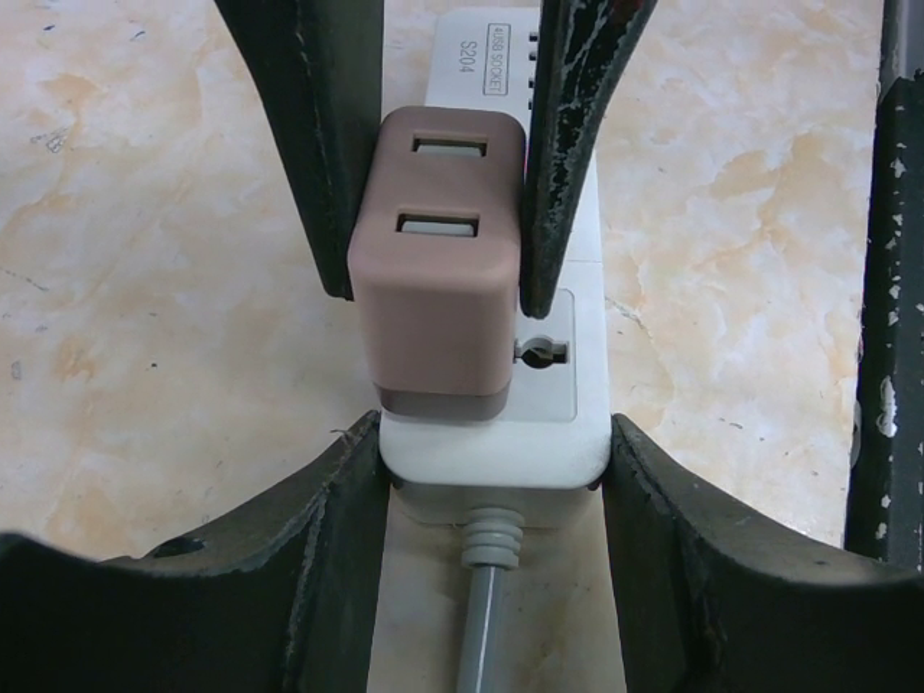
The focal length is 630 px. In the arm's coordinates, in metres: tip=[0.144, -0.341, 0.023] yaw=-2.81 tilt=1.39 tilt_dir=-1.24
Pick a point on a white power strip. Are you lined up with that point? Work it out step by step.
White power strip: pixel (523, 461)
Where the gripper would land, going straight down: (496, 427)
Error right in the picture ≈ 0.006 m
Error up in the picture ≈ -0.016 m
Picture right, in the arm's axes = (cos(yaw), sin(yaw)) = (cos(-2.81), sin(-2.81)) = (-0.946, -0.326)
Picture up, in the arm's axes = (-sin(yaw), cos(yaw)) = (0.326, -0.946)
Move = error right × picture right + error up × picture up = 0.006 × (-0.946, -0.326) + (-0.016) × (0.326, -0.946) = (-0.011, 0.013) m
Goal = tip + move = (0.144, -0.341) + (-0.011, 0.013) = (0.133, -0.328) m
Length of the move = √((-0.011)² + 0.013²) = 0.017 m
Lined up (within 0.02 m)? 0.017 < 0.02, so yes
